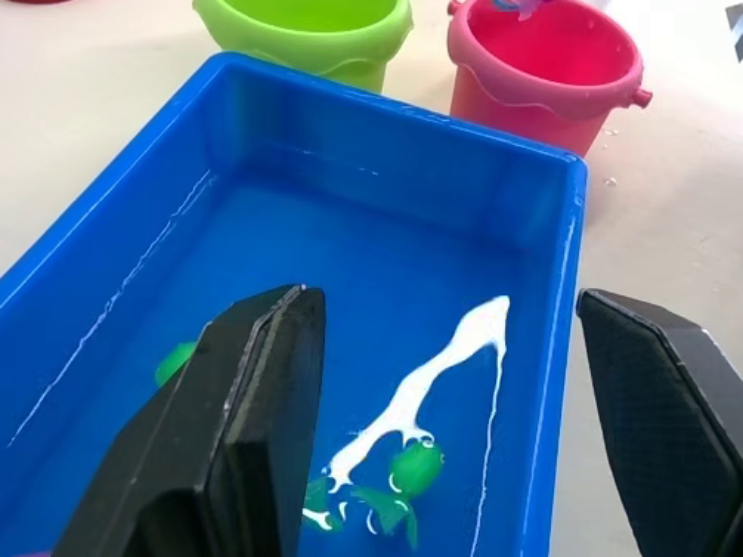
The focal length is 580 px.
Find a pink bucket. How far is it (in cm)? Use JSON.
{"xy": [576, 49], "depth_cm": 36.4}
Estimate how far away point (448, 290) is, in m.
0.296
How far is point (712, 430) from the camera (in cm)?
6.1
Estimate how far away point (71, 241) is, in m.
0.203
